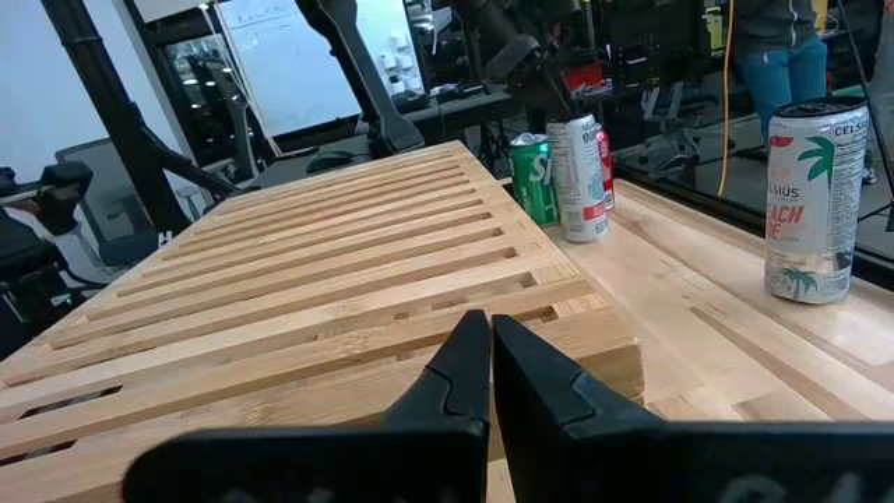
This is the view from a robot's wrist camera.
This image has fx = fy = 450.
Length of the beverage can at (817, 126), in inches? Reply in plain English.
Measured end to end, the beverage can at (817, 126) is approximately 6.2 inches.
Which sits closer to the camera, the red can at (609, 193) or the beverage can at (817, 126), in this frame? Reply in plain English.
The red can at (609, 193) and the beverage can at (817, 126) differ in depth, and the closer of them is the beverage can.
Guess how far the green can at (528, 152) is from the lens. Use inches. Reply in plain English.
The picture puts the green can at (528, 152) at a depth of 24.0 inches.
